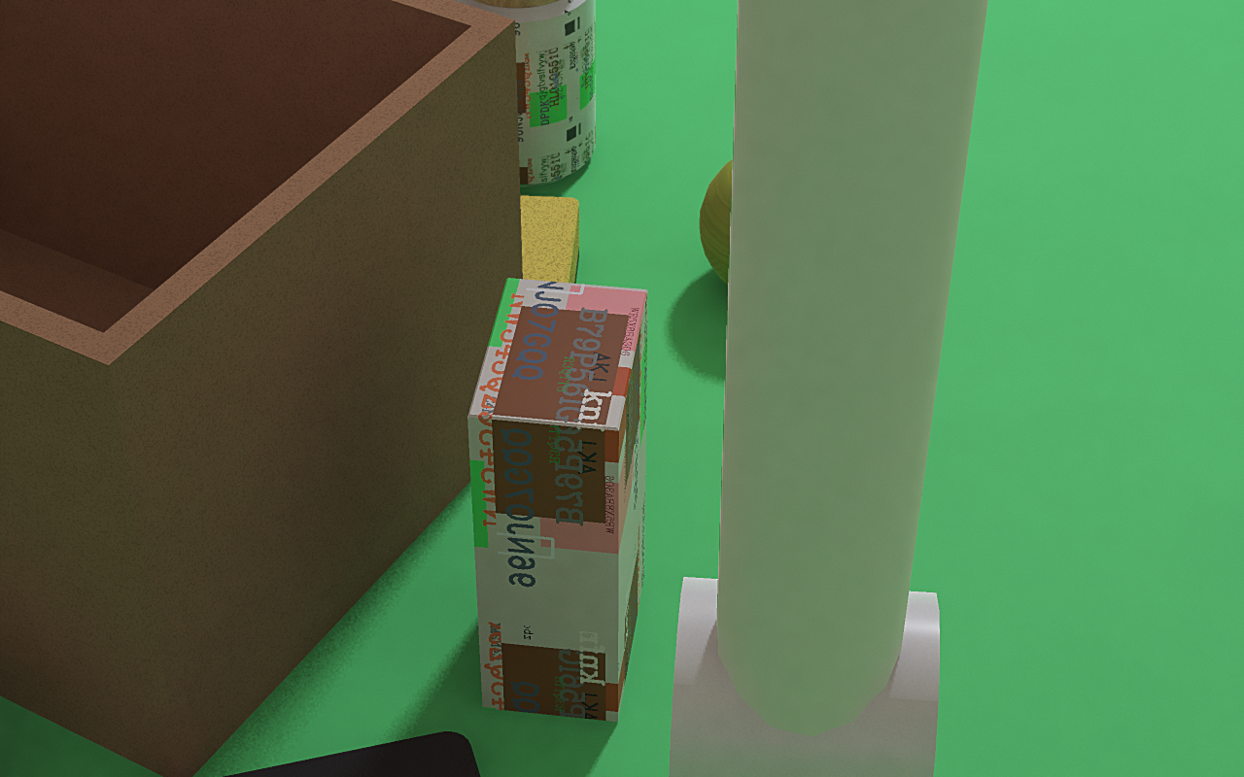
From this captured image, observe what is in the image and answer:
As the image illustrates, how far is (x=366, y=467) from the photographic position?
1002mm

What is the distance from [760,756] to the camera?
2.547 feet

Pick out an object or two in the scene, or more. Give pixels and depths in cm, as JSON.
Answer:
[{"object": "box", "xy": [560, 496], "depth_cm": 90.4}]

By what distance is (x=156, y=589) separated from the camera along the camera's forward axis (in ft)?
2.92

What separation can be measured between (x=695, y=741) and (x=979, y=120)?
0.63 m

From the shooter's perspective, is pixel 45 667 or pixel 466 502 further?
pixel 466 502

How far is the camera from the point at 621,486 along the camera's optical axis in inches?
35.70

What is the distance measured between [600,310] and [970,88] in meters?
0.36

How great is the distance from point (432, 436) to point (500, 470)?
0.15 metres

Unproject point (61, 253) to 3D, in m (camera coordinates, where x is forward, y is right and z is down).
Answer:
(1.222, -0.288, -0.070)

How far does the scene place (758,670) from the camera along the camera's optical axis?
75.6cm

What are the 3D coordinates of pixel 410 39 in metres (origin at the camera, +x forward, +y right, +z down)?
(1.004, -0.089, -0.147)

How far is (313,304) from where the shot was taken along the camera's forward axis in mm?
919

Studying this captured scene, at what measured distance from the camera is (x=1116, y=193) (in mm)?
1269

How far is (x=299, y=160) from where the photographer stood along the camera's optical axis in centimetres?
108.5

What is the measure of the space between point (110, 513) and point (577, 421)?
0.17 m

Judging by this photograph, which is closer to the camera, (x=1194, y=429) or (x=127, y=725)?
(x=127, y=725)
